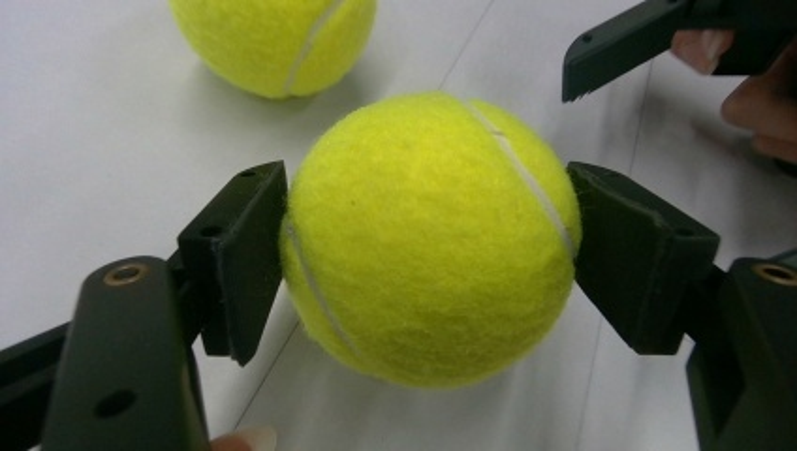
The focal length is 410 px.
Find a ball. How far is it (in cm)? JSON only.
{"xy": [427, 237], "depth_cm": 7.3}
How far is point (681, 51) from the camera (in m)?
0.152
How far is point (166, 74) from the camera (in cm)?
15.1
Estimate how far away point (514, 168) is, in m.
0.079
